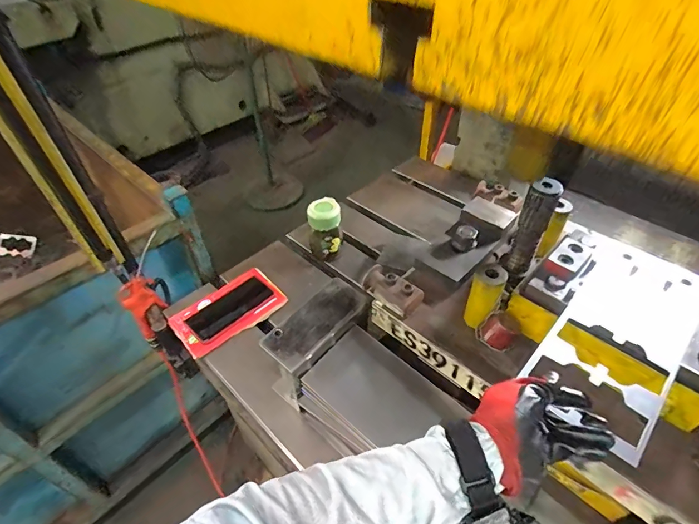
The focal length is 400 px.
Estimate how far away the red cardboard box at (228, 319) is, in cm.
76.2
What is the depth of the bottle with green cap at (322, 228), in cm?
83.2
